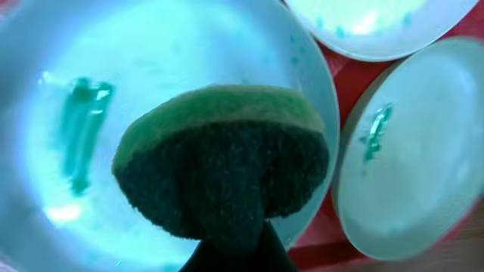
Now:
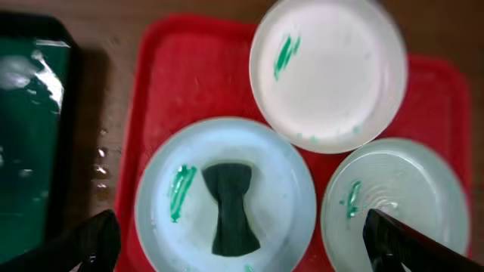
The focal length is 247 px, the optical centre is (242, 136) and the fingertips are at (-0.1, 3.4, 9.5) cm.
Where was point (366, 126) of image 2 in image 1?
[423, 15]
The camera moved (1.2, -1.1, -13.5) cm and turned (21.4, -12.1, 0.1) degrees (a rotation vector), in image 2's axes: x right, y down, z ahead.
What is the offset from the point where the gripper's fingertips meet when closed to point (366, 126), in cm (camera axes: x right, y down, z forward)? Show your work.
Same point in image 1: (423, 15)
Lens distortion: small
Corrected for the turn = (423, 15) rotated by (-21.4, 12.1, -0.1) degrees = (490, 103)
Parallax in x = 490 - 366 = 124 px
Pixels from centre = 490 - 242 = 248 px
Depth = (focal length * move right - pixels from centre * move ahead) / parallax = (247 * 1.2 - 248 * (-13.5)) / 124 = (296.4 - (-3348)) / 124 = 3644.4 / 124 = 29.4 cm
Right of the camera = (x - centre x) * depth / focal length = (366 - 242) * 29.4 / 247 = 14.8 cm
Down from the camera = (y - centre y) * depth / focal length = (126 - 136) * 29.4 / 247 = -1.2 cm
From the fingertips = (right, down, depth) - fingertips = (14.8, -1.2, 29.4) - (-0.1, 3.4, 9.5) = (14.9, -4.6, 19.9) cm
Between the fingers? no
